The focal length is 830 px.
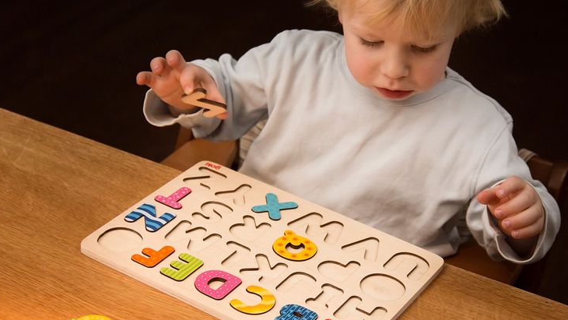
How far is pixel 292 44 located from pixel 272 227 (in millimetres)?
450

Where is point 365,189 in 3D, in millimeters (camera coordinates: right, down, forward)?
(131, 48, 1331)

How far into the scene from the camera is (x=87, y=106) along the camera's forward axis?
2.76 m

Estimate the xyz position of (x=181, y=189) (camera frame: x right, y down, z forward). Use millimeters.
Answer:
(-136, 39, 1102)

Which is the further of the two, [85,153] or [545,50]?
[545,50]

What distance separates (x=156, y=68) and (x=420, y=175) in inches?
17.6

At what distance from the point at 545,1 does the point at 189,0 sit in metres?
1.59

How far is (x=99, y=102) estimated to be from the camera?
9.15 feet

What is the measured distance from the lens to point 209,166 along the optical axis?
1170 mm

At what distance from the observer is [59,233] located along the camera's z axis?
1008 millimetres

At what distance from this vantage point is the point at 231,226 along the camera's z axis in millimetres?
1038

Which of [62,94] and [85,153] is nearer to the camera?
[85,153]

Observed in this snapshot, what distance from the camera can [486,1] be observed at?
1202 mm

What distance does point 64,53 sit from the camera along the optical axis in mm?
3072

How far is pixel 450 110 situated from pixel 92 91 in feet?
5.93

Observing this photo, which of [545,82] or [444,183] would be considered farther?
[545,82]

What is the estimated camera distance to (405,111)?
1.32 metres

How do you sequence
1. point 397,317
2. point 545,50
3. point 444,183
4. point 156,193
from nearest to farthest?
point 397,317, point 156,193, point 444,183, point 545,50

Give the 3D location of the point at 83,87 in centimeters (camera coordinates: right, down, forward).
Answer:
(-69, -25, 287)

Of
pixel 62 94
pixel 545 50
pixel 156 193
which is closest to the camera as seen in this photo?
pixel 156 193

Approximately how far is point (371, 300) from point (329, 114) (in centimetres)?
50

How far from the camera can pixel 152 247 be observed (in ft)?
3.23

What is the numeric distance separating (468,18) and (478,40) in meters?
2.29
